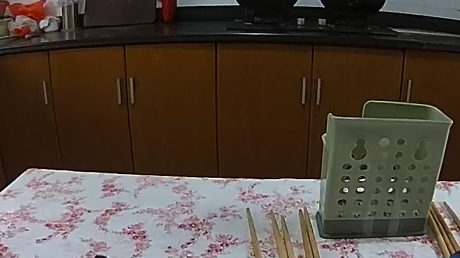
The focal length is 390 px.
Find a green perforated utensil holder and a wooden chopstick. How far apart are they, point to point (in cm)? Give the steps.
Green perforated utensil holder: pixel (383, 158), depth ~ 39.4 cm
Wooden chopstick: pixel (257, 252), depth ~ 39.3 cm
Difference in the image plane ~ 16.3 cm
Depth difference = 39.4 - 39.3 = 0.1 cm
Distance = sqrt(difference in the image plane**2 + depth difference**2) = sqrt(16.3**2 + 0.1**2) = 16.3 cm
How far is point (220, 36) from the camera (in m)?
1.459
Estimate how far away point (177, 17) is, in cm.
192.2
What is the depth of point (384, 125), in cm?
37.7
